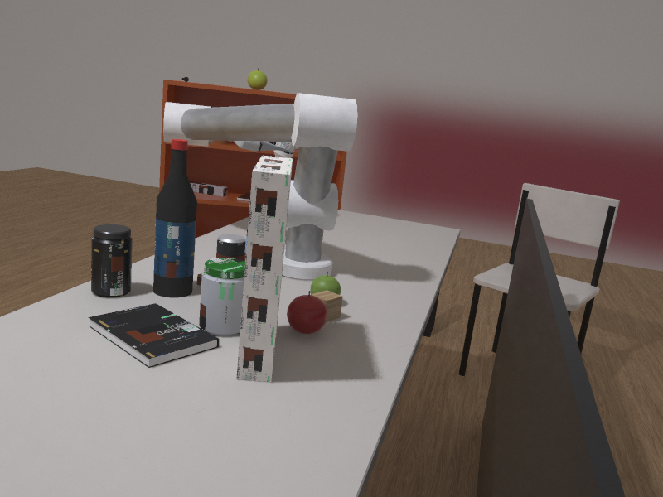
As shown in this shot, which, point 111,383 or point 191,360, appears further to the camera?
point 191,360

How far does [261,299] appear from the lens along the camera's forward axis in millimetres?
832

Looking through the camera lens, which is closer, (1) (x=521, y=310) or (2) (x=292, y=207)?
(2) (x=292, y=207)

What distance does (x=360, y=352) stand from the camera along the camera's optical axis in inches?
39.46

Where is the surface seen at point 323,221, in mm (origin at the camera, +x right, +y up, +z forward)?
(-18, 61, 1340)

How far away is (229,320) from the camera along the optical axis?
39.11 inches

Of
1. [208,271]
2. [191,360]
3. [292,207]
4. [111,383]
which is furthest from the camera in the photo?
[292,207]

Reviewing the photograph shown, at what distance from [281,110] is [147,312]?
1.739 ft

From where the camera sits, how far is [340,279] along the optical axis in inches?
54.49

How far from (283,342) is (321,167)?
426mm

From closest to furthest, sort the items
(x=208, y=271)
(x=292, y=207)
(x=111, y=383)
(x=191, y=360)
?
(x=111, y=383) → (x=191, y=360) → (x=208, y=271) → (x=292, y=207)

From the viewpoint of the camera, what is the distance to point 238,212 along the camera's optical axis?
263.6 centimetres

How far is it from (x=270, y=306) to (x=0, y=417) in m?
0.356

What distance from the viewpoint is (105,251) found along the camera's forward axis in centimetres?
108.6

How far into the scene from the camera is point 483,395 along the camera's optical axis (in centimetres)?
249.3

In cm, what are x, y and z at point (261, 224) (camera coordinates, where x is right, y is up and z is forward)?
(-9.5, 3.3, 80.4)

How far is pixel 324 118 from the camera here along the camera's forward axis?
1189 mm

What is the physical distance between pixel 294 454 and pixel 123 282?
22.50 inches

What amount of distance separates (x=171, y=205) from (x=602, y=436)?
0.824 m

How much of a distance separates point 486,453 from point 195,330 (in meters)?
1.145

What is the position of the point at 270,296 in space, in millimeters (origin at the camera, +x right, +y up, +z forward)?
(-86, -67, 831)

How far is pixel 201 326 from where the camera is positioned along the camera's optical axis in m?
1.010

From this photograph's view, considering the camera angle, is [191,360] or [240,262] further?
[240,262]
